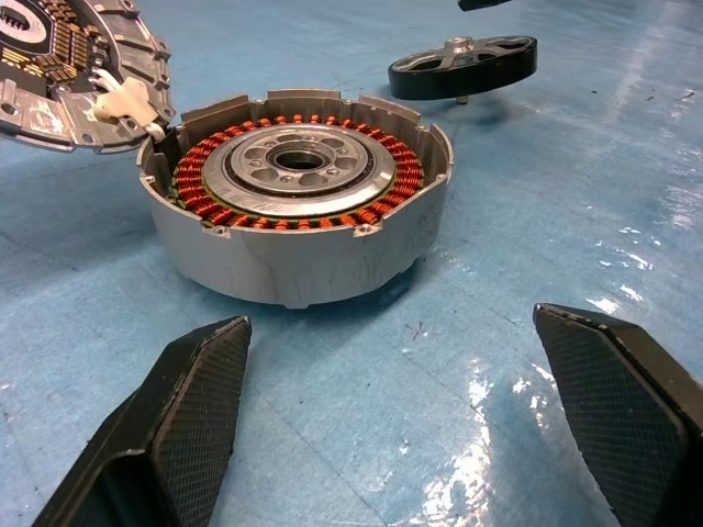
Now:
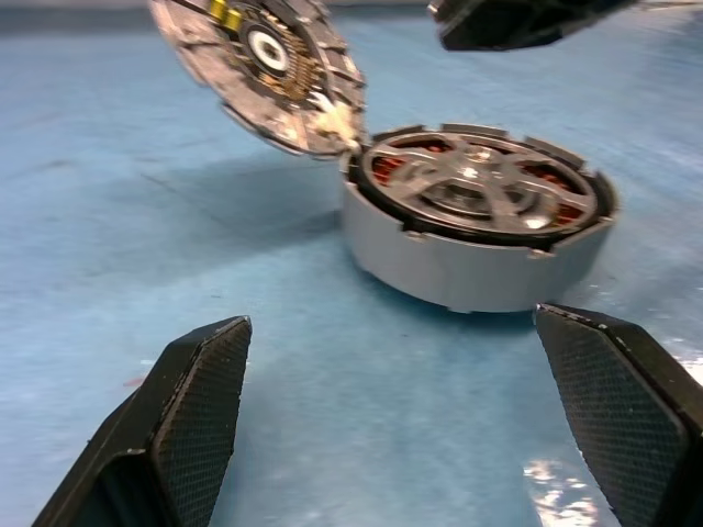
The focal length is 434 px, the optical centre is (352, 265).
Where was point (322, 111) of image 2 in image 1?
[105, 91]
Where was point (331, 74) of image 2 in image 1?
[115, 44]
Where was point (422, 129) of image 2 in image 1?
[245, 99]
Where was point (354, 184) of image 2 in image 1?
[145, 176]
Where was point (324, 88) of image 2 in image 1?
[107, 62]
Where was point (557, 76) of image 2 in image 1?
[423, 33]
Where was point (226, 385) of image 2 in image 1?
on the gripper
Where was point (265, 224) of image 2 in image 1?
[72, 232]
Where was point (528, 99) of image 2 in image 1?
[393, 59]
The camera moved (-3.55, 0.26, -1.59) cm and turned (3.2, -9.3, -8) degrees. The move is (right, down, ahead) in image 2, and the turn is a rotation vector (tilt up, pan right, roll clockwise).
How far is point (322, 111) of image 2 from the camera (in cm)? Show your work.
Same point in image 1: (105, 91)
Lens distortion: small
With the camera's turn undone = (105, 91) rotated by (-3.2, 9.3, 8) degrees = (217, 104)
Disparity in x = 217 - 322 = -105 px
Pixels from centre = 217 - 352 = -135 px
Depth = (focal length · move right - pixels from centre · move ahead) / disparity = (434 · (-3.55) - (-135) · (-1.59)) / (-105) = (-1540.7 - 214.65) / (-105) = -1755.35 / (-105) = 16.7 cm
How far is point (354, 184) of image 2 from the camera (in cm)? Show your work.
Same point in image 1: (145, 176)
Lens distortion: small
With the camera's turn undone = (145, 176) rotated by (-3.2, 9.3, 8) degrees = (239, 184)
Disparity in x = 239 - 354 = -115 px
Pixels from centre = 239 - 352 = -113 px
Depth = (focal length · move right - pixels from centre · move ahead) / disparity = (434 · (-3.55) - (-113) · (-1.59)) / (-115) = (-1540.7 - 179.67) / (-115) = -1720.37 / (-115) = 15.0 cm
